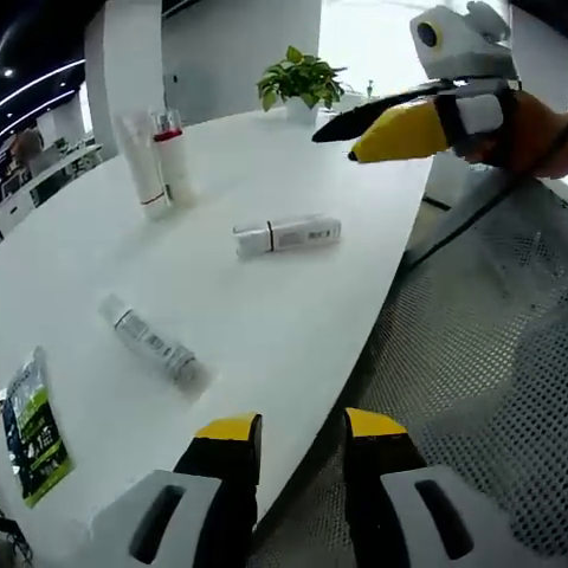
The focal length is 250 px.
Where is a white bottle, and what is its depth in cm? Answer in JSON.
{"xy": [312, 230], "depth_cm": 27.1}
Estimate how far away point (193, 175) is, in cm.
44.6
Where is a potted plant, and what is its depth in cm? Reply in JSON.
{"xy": [302, 85], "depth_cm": 73.9}
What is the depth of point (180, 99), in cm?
222.8
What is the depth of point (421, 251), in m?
0.28
